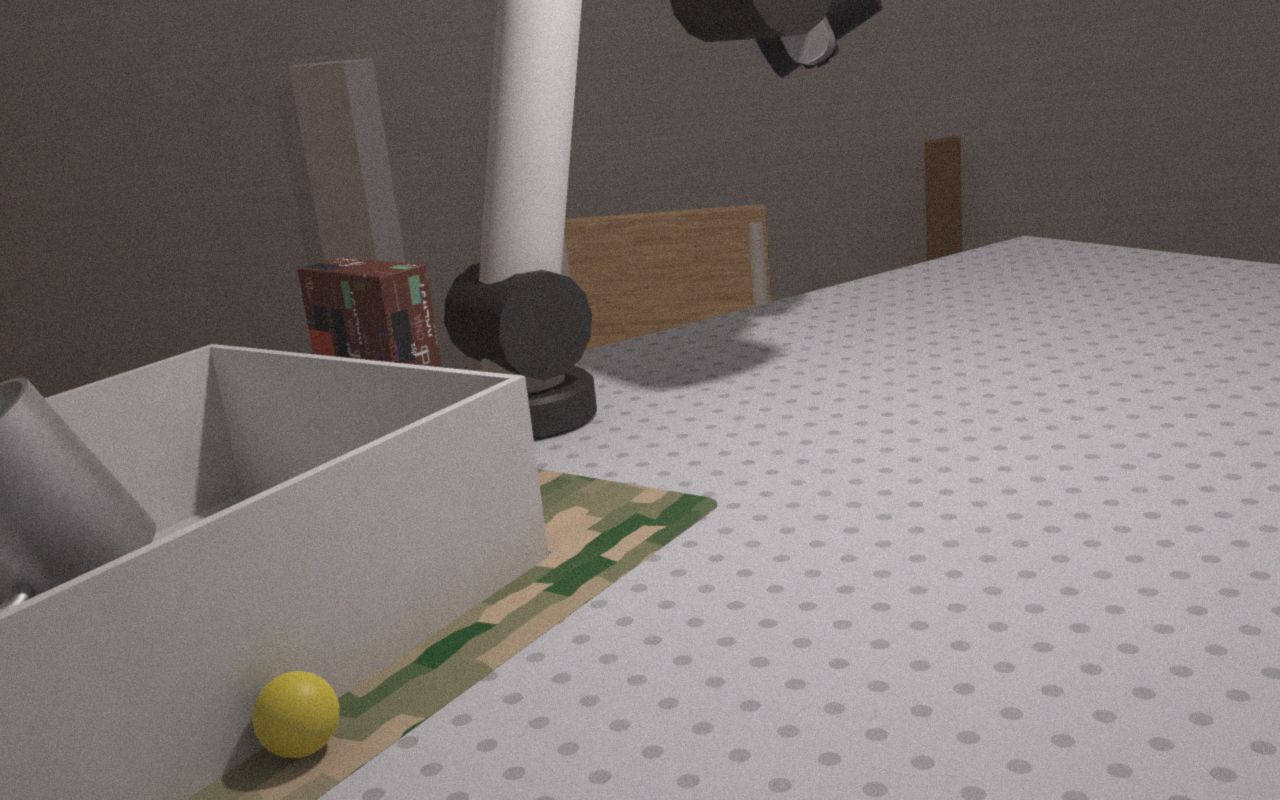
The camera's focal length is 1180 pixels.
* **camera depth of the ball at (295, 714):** 21 inches
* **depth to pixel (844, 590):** 26 inches
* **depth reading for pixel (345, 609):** 24 inches
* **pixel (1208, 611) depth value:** 24 inches
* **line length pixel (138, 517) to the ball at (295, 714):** 5 inches
